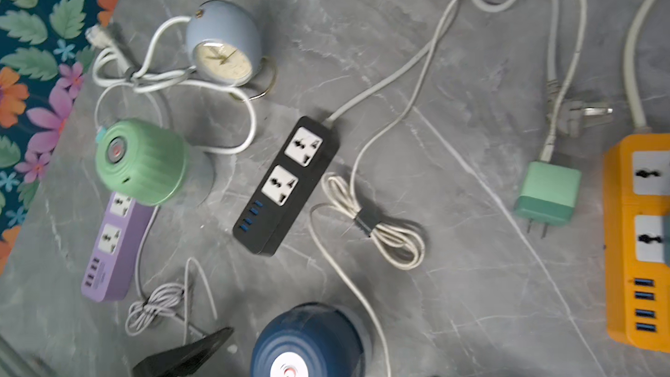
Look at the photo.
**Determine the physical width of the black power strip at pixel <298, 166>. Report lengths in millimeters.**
Maybe 55 mm.

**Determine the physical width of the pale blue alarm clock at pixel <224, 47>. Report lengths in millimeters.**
Maybe 86 mm.

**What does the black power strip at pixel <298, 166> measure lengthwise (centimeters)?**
Around 15.7 cm, longest side.

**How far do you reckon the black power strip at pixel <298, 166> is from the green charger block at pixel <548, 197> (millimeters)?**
Around 241 mm, point to point.

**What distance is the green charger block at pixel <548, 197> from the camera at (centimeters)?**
Around 27.1 cm.

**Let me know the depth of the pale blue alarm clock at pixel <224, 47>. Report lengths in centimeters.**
Roughly 35.6 cm.

